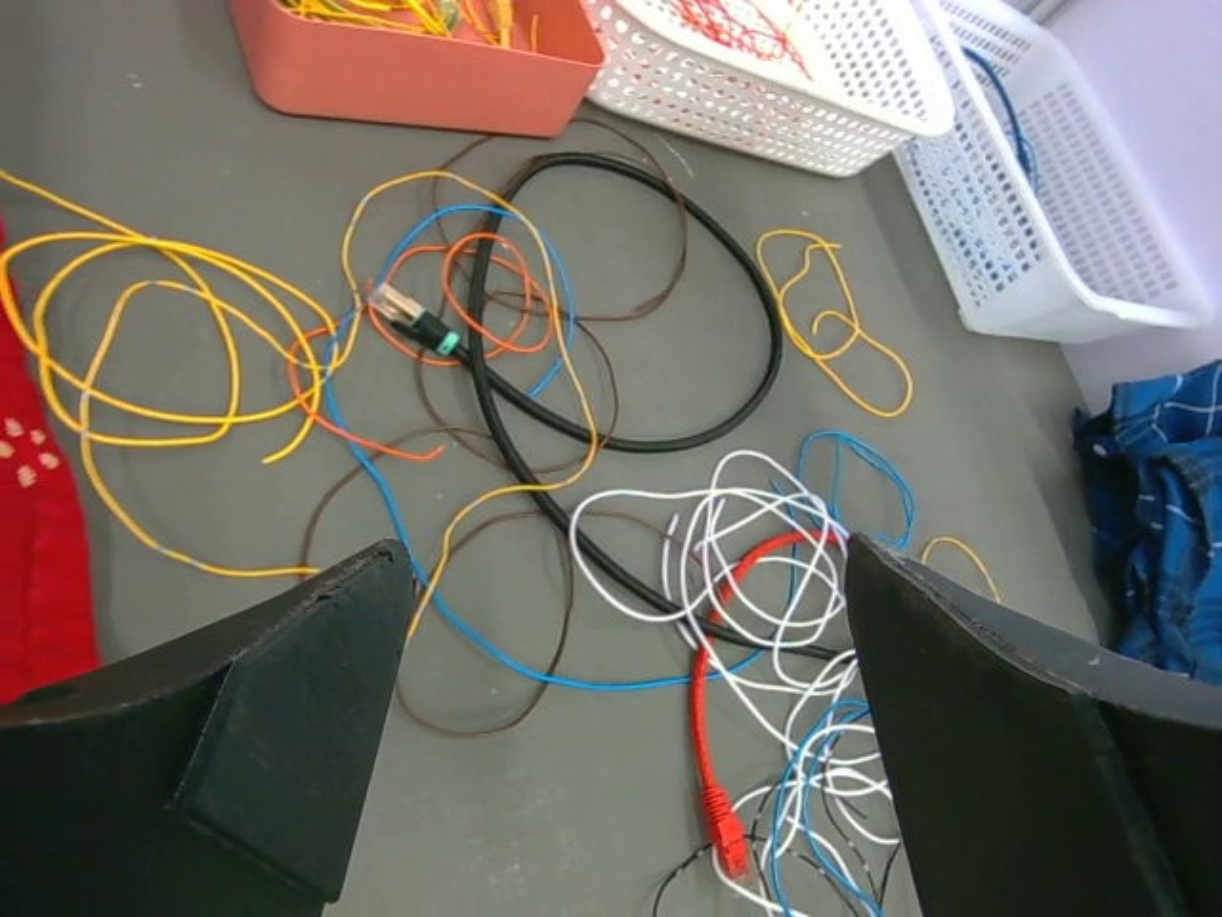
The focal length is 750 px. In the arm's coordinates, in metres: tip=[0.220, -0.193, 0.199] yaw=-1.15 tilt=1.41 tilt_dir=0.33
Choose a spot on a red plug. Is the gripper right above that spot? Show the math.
Red plug: at (728, 831)
Going straight down, the gripper lands at: (384, 707)
Gap right in the image ~ 0.155 m
Gap up in the image ~ -0.039 m
Image right, in the arm's axes = (cos(yaw), sin(yaw)) = (cos(-1.15), sin(-1.15)) = (0.408, -0.913)
Image up, in the arm's axes = (-sin(yaw), cos(yaw)) = (0.913, 0.408)
Move = gap right * image right + gap up * image up = 0.155 * (0.408, -0.913) + (-0.039) * (0.913, 0.408) = (0.028, -0.157) m
Goal = tip + move = (0.220, -0.193) + (0.028, -0.157) = (0.248, -0.350) m
Distance to move = sqrt(0.028**2 + (-0.157)**2) = 0.159 m
Lined up (within 0.02 m)? 0.159 >= 0.02, so no
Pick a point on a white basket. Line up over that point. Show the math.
White basket: at (669, 58)
Going straight down, the gripper lands at: (384, 707)
Gap right in the image ~ 0.087 m
Gap up in the image ~ 0.372 m
Image right, in the arm's axes = (cos(yaw), sin(yaw)) = (cos(-1.15), sin(-1.15)) = (0.408, -0.913)
Image up, in the arm's axes = (-sin(yaw), cos(yaw)) = (0.913, 0.408)
Move = gap right * image right + gap up * image up = 0.087 * (0.408, -0.913) + 0.372 * (0.913, 0.408) = (0.375, 0.072) m
Goal = tip + move = (0.220, -0.193) + (0.375, 0.072) = (0.595, -0.121) m
Distance to move = sqrt(0.375**2 + 0.072**2) = 0.382 m
Lined up already (within 0.02 m)? 0.382 >= 0.02, so no
